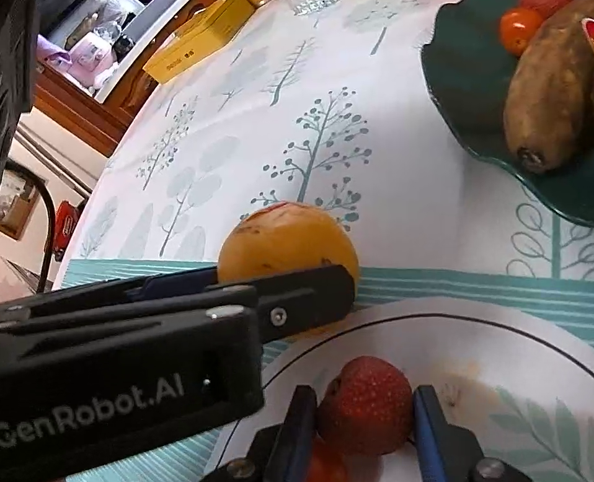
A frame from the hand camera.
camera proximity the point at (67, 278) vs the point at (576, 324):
The point at (576, 324).
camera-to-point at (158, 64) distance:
54.8 cm.
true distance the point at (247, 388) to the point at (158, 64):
62.3 cm.
